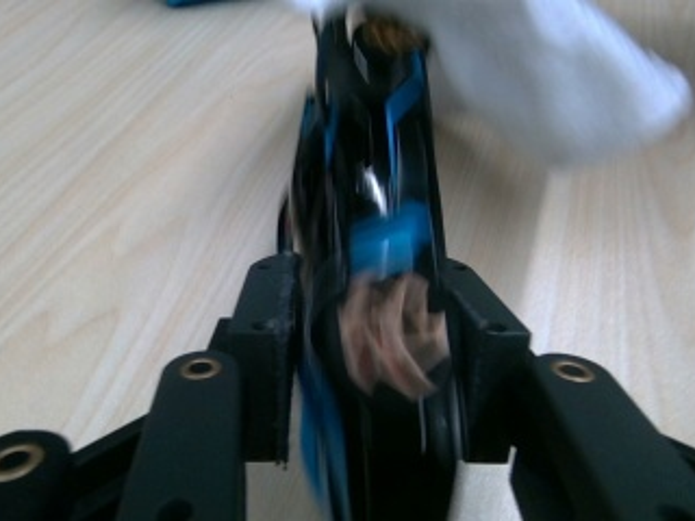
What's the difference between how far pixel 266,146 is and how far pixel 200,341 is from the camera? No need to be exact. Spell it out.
fifty-one millimetres
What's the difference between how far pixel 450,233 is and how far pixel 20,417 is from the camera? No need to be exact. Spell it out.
forty millimetres
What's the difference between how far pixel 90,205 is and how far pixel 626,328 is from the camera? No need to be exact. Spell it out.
twenty-eight millimetres
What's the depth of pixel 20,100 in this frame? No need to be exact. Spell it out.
two hundred thirteen millimetres
